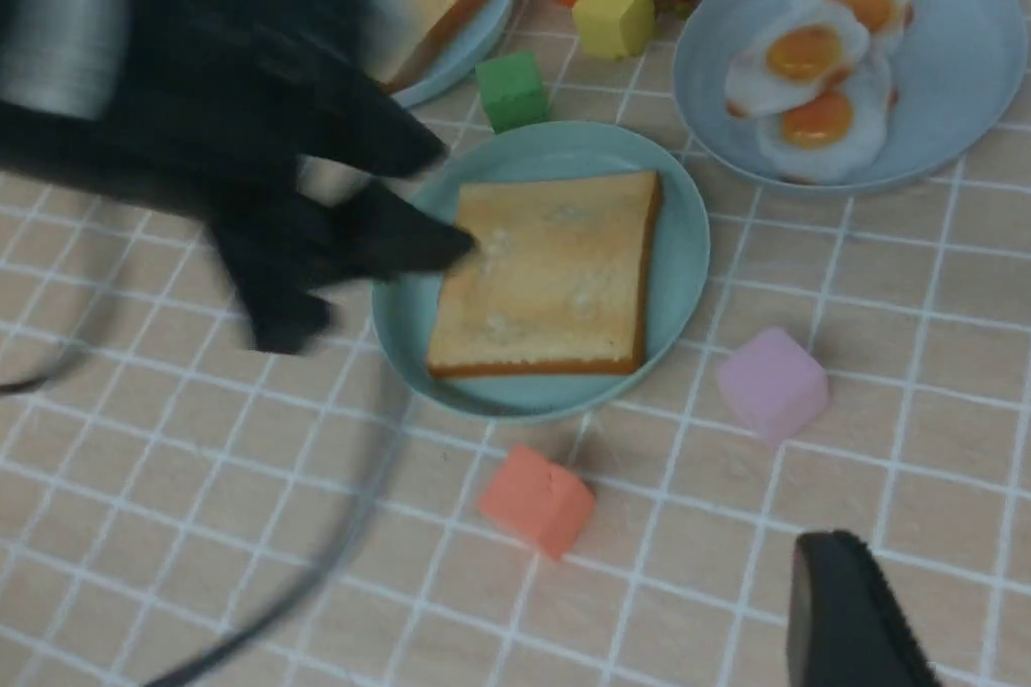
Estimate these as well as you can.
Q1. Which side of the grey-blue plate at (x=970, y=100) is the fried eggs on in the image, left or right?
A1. Left.

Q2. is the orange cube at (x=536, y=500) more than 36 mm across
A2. Yes.

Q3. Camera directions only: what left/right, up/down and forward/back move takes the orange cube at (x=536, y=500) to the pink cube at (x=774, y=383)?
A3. Right by 104 mm, up by 51 mm and back by 2 mm.

